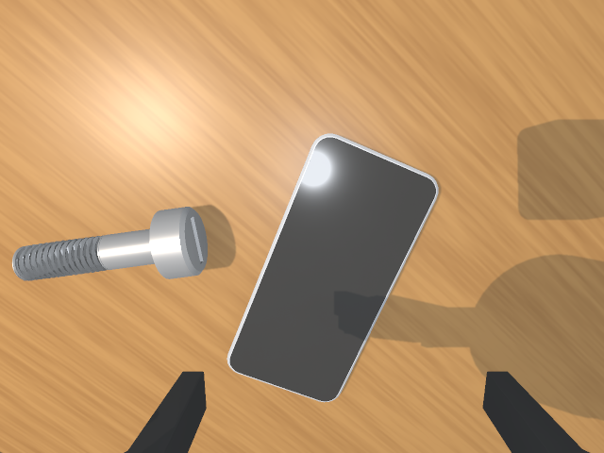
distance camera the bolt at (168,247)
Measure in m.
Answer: 0.18 m.
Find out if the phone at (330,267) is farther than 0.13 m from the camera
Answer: Yep.
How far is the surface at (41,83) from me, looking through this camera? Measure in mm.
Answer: 202 mm.
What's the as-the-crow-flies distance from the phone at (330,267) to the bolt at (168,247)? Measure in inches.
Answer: 4 in.
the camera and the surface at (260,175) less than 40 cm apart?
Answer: Yep.
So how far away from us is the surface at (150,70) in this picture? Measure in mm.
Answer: 199 mm.
